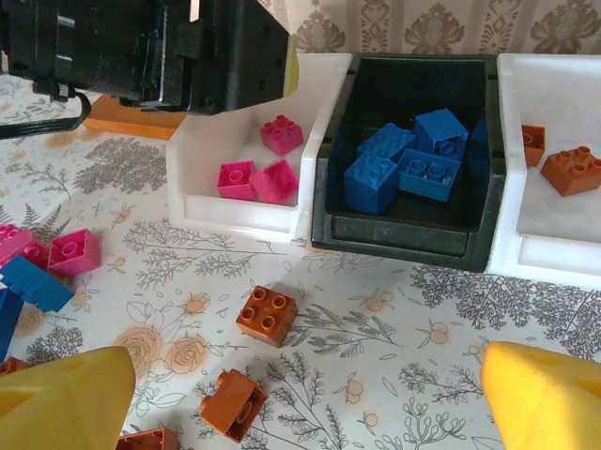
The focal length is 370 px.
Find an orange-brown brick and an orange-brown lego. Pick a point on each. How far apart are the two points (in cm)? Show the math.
Orange-brown brick: at (573, 171), depth ~ 28.4 cm
Orange-brown lego: at (268, 314), depth ~ 25.0 cm
Gap in the image plane ~ 25.7 cm
Depth gap = 28.4 - 25.0 = 3.4 cm
Straight-line distance = sqrt(gap in the image plane**2 + depth gap**2) = sqrt(25.7**2 + 3.4**2) = 25.9 cm
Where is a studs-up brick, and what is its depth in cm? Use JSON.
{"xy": [372, 177], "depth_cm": 27.8}
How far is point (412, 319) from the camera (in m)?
0.255
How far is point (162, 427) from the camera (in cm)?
23.4
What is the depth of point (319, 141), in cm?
26.4
